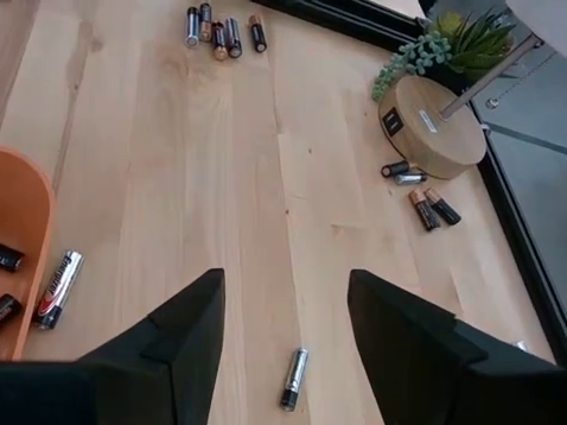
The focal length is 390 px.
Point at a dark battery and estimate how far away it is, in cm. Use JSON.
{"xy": [52, 303], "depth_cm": 23.6}
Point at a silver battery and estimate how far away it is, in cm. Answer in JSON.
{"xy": [192, 23], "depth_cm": 40.2}
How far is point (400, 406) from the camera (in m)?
0.077
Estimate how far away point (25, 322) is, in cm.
17.4
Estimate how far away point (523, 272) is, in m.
0.435
